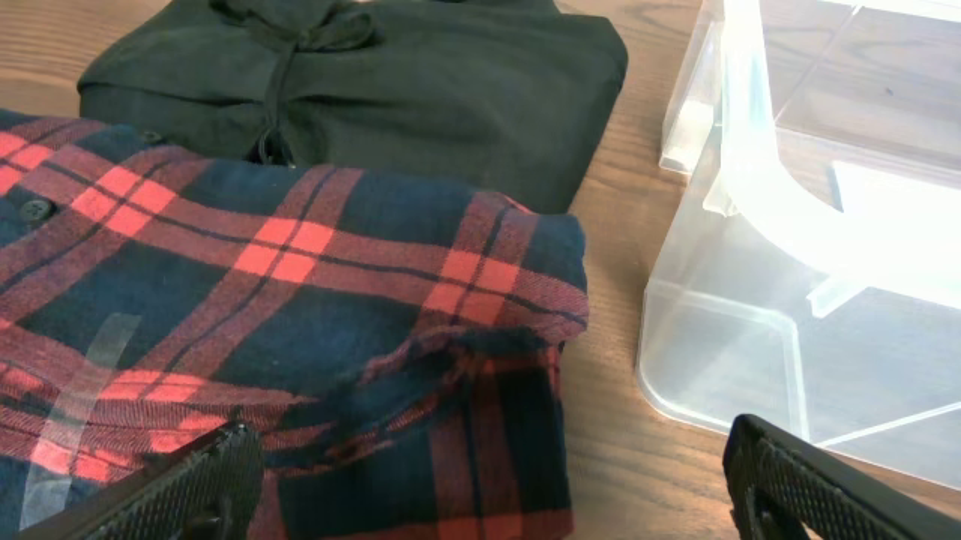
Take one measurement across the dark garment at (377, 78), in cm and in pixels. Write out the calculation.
Actual size ≈ 28.0 cm
Opposite edges: (128, 36), (607, 117)
Size in pixels = √((607 - 128)² + (117 - 36)²) = 486 px
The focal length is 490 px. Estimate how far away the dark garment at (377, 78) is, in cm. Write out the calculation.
Depth = focal length × actual size / size in pixels = 490 × 28.0 / 486 = 28.2 cm
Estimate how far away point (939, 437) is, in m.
0.17
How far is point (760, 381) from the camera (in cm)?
17.9
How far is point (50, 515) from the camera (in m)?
0.15
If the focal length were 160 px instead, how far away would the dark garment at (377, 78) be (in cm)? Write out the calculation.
Depth = focal length × actual size / size in pixels = 160 × 28.0 / 486 = 9.2 cm
